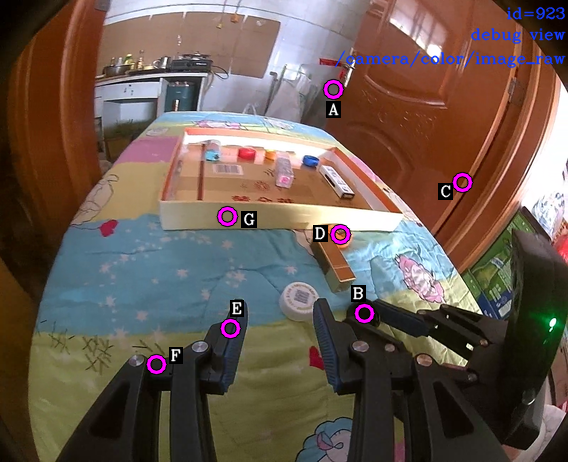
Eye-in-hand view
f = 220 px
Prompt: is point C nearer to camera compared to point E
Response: Nope.

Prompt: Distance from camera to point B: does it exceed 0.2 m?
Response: Nope.

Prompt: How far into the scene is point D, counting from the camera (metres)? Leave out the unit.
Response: 0.230

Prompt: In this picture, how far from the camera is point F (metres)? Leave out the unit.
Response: 0.068

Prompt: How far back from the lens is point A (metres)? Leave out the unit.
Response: 1.308

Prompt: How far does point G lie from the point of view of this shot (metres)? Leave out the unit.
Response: 0.196

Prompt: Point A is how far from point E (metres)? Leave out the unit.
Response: 1.798

